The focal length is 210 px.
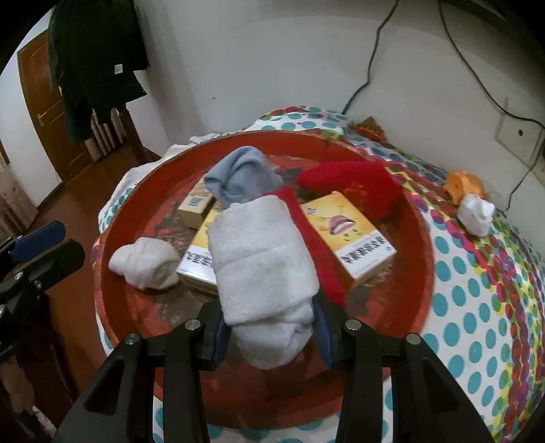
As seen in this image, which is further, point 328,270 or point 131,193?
point 131,193

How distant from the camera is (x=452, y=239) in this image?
0.190m

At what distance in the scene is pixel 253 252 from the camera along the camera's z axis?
0.291 feet

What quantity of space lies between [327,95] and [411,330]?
0.424 metres

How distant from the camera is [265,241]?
0.296ft

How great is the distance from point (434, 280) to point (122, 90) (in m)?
0.984

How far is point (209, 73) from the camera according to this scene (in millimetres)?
501

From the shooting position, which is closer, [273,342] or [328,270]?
[273,342]

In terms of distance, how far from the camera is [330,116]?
1.119 ft

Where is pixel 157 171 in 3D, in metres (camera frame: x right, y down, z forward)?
(-0.148, -0.077, 0.237)

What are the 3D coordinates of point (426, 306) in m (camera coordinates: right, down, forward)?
(0.111, 0.054, 0.113)

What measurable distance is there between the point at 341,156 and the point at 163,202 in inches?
9.45

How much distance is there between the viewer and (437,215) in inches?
8.45

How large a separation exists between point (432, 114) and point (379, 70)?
117mm

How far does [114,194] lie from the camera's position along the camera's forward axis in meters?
0.489

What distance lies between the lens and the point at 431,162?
0.956ft

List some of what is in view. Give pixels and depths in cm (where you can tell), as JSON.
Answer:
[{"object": "round red tray", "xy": [422, 272], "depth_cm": 13.6}, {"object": "small white roll", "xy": [475, 213]}, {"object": "rolled white towel", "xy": [262, 262], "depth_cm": 8.7}]

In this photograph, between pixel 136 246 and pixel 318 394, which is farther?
pixel 136 246
